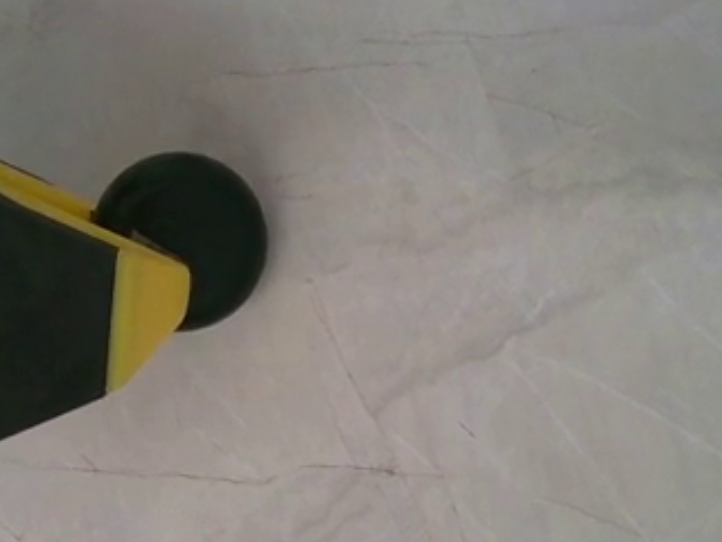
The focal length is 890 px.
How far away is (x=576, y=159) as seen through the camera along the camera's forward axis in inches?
9.30

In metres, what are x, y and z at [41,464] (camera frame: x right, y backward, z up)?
(-0.104, -0.275, -0.063)

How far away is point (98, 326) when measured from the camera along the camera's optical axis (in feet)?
0.675

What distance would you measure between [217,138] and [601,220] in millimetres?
111

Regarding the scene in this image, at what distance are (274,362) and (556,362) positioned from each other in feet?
0.252

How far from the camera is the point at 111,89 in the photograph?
283mm

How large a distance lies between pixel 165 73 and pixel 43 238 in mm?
103

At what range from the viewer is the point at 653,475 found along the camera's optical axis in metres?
0.221

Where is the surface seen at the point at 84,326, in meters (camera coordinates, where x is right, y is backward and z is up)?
(-0.065, -0.203, -0.013)

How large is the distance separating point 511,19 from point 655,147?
0.164 feet

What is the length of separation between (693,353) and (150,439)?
0.151 metres

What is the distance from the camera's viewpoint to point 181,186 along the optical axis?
23.4cm

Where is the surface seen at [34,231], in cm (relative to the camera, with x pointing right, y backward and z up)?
(-7.1, -18.7, 0.9)

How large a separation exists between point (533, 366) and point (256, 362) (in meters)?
0.077

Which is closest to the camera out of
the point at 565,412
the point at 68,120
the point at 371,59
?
the point at 565,412

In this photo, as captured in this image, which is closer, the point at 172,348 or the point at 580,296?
the point at 580,296

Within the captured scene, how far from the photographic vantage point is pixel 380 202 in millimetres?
251

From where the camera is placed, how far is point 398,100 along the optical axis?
25.3 centimetres

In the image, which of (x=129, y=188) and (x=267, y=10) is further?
(x=267, y=10)

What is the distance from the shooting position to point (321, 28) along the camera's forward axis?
0.861 feet

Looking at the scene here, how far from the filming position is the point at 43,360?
0.644ft

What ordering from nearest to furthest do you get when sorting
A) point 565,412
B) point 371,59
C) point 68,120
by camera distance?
point 565,412
point 371,59
point 68,120

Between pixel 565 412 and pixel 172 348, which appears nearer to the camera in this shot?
pixel 565 412
